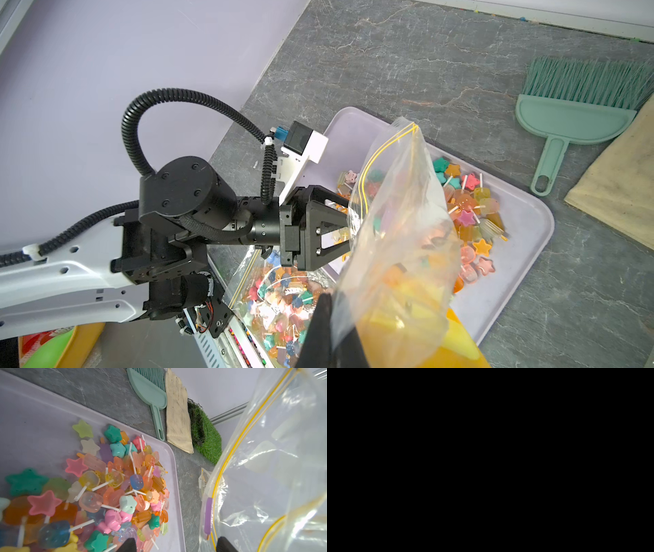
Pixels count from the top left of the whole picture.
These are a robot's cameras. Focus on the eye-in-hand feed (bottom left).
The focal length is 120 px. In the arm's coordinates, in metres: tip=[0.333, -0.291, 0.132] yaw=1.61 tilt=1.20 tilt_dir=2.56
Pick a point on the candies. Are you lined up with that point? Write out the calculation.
Candies: at (115, 489)
Spot straight below the gripper: (110, 539)
Offset right in the picture ≈ -0.004 m
Offset up in the picture ≈ 0.056 m
Picture right, in the arm's axes = (cos(yaw), sin(yaw)) = (cos(1.61), sin(1.61)) = (-0.039, 0.999)
Picture up, in the arm's axes = (-sin(yaw), cos(yaw)) = (-0.999, -0.039)
Move = offset right × picture right + offset up × picture up = -0.004 × (-0.039, 0.999) + 0.056 × (-0.999, -0.039) = (-0.056, -0.006) m
Goal = tip + move = (0.333, -0.291) + (-0.056, -0.006) = (0.277, -0.297) m
Length of the move = √((-0.056)² + (-0.006)²) = 0.056 m
Lined up (within 0.02 m)? 0.056 ≥ 0.02, so no
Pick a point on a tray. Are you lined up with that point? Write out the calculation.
Tray: at (35, 415)
Spot straight below the gripper: (110, 539)
Offset right in the picture ≈ -0.091 m
Offset up in the picture ≈ 0.110 m
Picture right, in the arm's axes = (cos(yaw), sin(yaw)) = (cos(1.61), sin(1.61)) = (-0.039, 0.999)
Picture up, in the arm's axes = (-sin(yaw), cos(yaw)) = (-0.999, -0.039)
Move = offset right × picture right + offset up × picture up = -0.091 × (-0.039, 0.999) + 0.110 × (-0.999, -0.039) = (-0.106, -0.095) m
Goal = tip + move = (0.333, -0.291) + (-0.106, -0.095) = (0.227, -0.386) m
Length of the move = √((-0.106)² + (-0.095)²) = 0.142 m
Lined up (within 0.02 m)? 0.142 ≥ 0.02, so no
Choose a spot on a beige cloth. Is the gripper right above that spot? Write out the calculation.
Beige cloth: at (177, 411)
Spot straight below the gripper: (110, 539)
Offset right in the picture ≈ 0.148 m
Offset up in the picture ≈ 0.321 m
Picture right, in the arm's axes = (cos(yaw), sin(yaw)) = (cos(1.61), sin(1.61)) = (-0.039, 0.999)
Picture up, in the arm's axes = (-sin(yaw), cos(yaw)) = (-0.999, -0.039)
Move = offset right × picture right + offset up × picture up = 0.148 × (-0.039, 0.999) + 0.321 × (-0.999, -0.039) = (-0.326, 0.135) m
Goal = tip + move = (0.333, -0.291) + (-0.326, 0.135) = (0.007, -0.156) m
Length of the move = √((-0.326)² + 0.135²) = 0.353 m
Lined up (within 0.02 m)? 0.353 ≥ 0.02, so no
